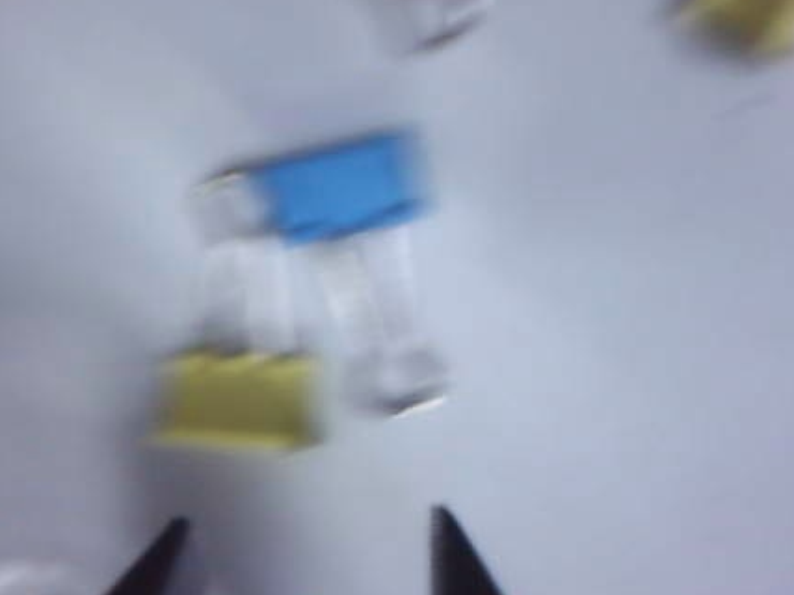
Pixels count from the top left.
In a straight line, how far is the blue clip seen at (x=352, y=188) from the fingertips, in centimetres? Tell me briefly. The separation between the fingertips and the blue clip seen at (x=352, y=188) measures 5.9 cm.
